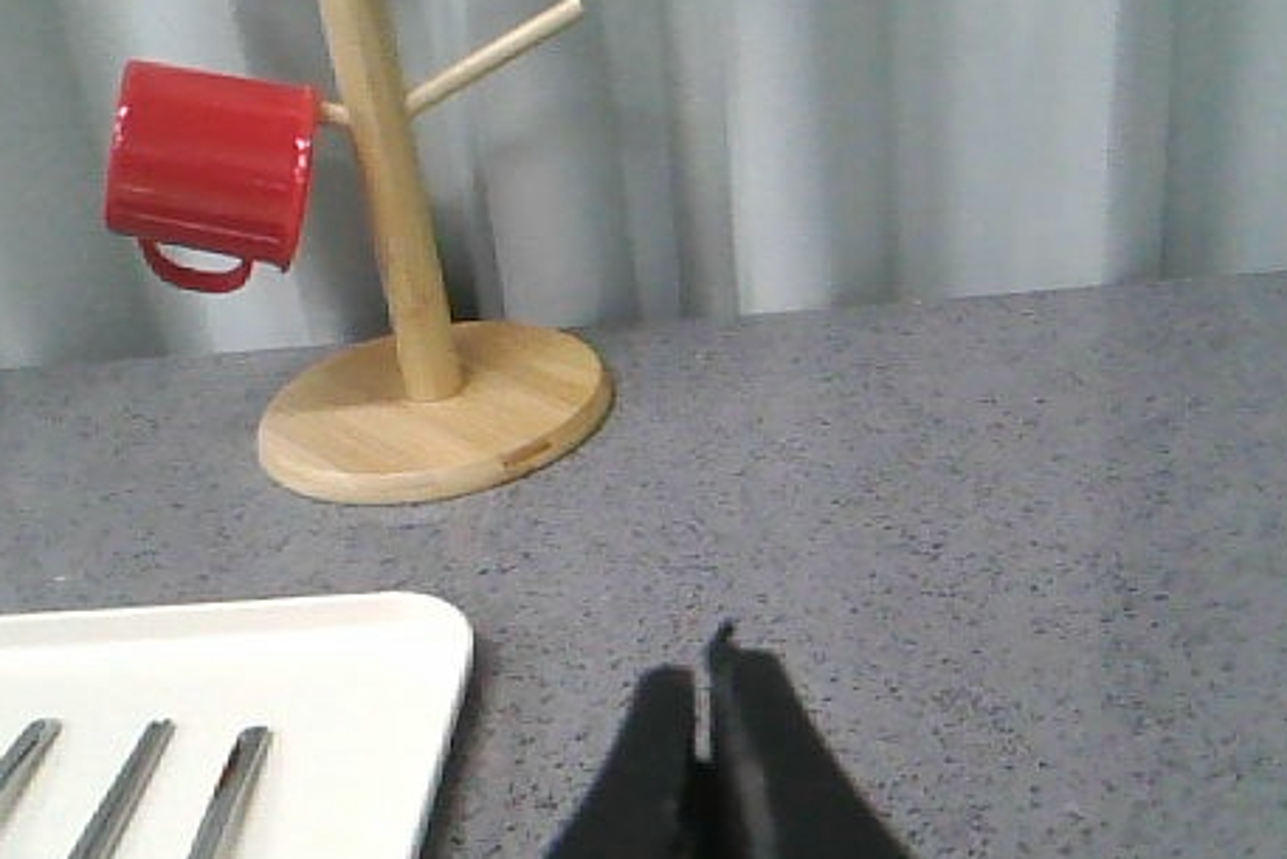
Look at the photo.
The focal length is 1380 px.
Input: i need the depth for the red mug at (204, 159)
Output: 0.488 metres
